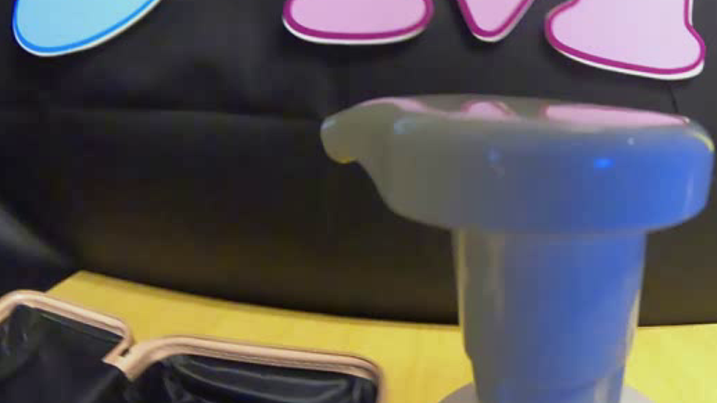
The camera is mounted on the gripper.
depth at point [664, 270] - 39 cm
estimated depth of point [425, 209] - 5 cm
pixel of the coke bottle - no coke bottle in this image
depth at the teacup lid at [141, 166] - not found
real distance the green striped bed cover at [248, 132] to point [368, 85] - not in the image
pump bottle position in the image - [537, 337]
